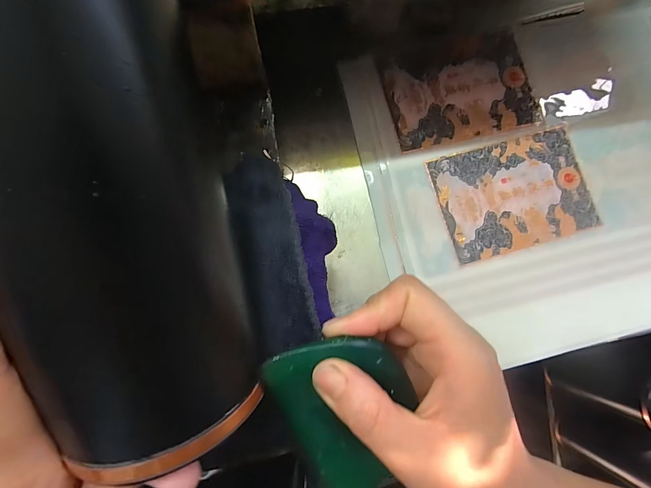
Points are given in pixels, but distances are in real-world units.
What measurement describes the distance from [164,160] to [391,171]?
0.702 feet

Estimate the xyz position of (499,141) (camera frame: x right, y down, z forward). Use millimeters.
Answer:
(156, -92, 297)

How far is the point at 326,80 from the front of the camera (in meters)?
0.296

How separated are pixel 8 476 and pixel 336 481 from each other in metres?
0.127

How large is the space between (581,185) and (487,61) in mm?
141

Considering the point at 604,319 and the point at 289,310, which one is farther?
the point at 604,319

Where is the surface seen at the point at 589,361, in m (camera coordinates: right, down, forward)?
(0.408, 0.181, 0.513)

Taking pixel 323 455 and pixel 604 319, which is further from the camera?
pixel 604 319

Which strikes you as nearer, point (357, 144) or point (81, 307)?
point (81, 307)

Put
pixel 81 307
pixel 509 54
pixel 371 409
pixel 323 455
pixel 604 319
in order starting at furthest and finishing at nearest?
pixel 509 54 → pixel 604 319 → pixel 323 455 → pixel 371 409 → pixel 81 307

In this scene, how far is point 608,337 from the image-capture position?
272mm

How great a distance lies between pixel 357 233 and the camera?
28.5cm

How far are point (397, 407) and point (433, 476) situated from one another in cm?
2.6

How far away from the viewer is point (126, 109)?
0.100 m

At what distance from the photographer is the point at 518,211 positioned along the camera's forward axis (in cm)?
29.1

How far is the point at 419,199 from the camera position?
0.944 ft

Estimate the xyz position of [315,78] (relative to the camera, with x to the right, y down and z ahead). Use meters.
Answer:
(-0.009, -0.147, 0.294)

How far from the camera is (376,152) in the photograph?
293 millimetres

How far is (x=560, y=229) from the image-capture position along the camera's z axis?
289 millimetres

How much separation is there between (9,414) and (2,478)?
22 mm

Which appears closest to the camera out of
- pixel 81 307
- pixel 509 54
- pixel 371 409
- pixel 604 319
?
pixel 81 307

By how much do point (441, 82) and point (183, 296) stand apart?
0.290 meters

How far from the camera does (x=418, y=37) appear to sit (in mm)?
299
